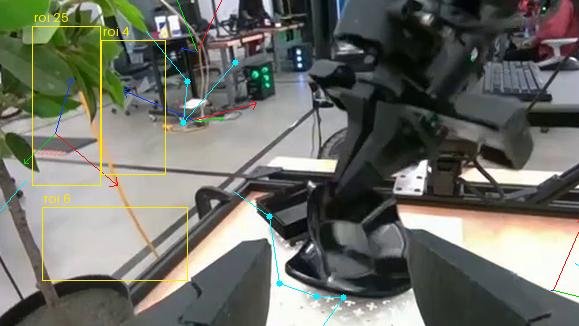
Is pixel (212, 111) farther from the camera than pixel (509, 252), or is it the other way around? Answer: Pixel (212, 111) is farther.
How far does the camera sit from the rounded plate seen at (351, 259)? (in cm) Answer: The depth is 26.7 centimetres.
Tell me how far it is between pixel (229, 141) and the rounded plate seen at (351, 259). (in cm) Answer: roughly 381.6 centimetres
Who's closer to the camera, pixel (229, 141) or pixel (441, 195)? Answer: Pretty sure it's pixel (441, 195).
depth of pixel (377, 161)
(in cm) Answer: Approximately 26.6 centimetres.
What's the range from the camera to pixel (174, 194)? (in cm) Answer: Looks like 296.6 centimetres.
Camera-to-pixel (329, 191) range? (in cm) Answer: Pixel (329, 191) sits about 28.1 centimetres away.
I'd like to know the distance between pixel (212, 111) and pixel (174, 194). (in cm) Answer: Around 230.8 centimetres, point to point.
